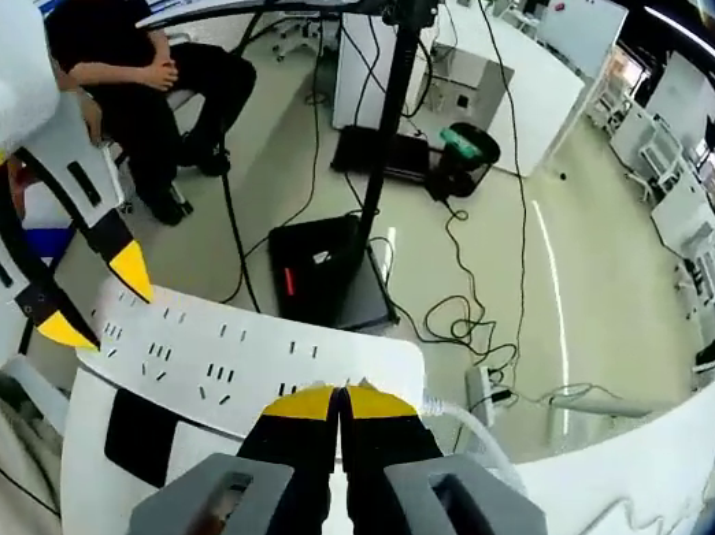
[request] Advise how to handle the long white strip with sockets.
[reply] Grip it by its sides, keep clear of the socket openings, and avoid pulling on its cord.
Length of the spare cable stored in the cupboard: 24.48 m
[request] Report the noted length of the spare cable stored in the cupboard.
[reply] The spare cable is noted as 24.48 m long.
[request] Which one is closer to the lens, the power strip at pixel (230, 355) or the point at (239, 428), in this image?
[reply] the point at (239, 428)
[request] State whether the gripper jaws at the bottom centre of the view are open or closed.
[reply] Closed
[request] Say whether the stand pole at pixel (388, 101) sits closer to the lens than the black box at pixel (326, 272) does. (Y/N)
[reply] Y
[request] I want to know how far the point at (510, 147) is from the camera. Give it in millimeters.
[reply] 1325 mm
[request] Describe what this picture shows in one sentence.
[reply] A wide-angle view of an office-like room shows yellow-tipped robot grippers over a white power strip, with a seated person in dark clothes and cables across the floor.
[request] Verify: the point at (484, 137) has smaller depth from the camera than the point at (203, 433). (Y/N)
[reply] N
